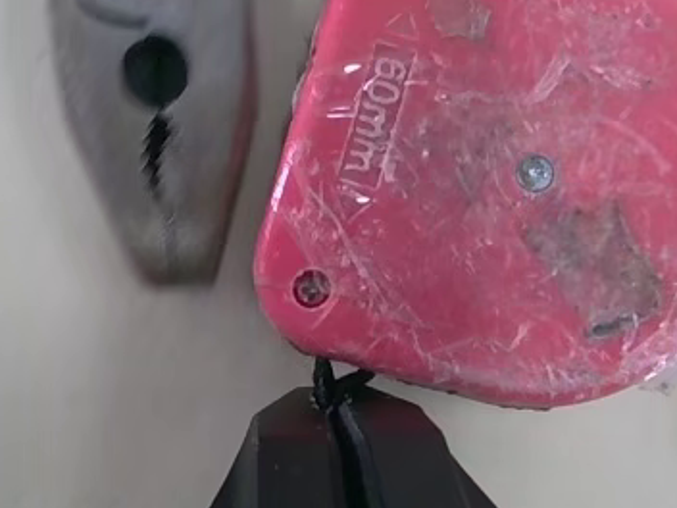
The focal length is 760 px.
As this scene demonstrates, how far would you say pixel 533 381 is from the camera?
0.290 ft

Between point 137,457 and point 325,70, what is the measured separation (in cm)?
5.9

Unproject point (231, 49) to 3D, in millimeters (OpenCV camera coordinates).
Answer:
(-14, -27, 103)

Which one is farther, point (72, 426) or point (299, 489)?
point (72, 426)

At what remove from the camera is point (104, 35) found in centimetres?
10.1

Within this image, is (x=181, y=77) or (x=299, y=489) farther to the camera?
(x=181, y=77)

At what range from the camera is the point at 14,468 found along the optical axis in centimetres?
10.4

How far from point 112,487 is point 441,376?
0.052 meters

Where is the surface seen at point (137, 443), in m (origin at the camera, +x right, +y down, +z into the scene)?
(-0.029, 0.028, 0.105)

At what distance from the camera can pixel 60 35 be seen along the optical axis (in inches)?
4.01

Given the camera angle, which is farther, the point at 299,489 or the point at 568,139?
the point at 568,139

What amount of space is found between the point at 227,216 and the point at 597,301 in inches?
1.88

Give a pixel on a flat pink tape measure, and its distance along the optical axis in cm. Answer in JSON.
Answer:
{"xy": [512, 166], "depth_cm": 9.1}

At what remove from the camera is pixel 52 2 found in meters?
0.102

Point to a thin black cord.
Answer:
(327, 381)

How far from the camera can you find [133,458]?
0.345ft

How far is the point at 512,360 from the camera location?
0.088 m

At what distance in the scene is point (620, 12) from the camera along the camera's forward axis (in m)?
0.096

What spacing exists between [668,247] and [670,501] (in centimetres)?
4.4
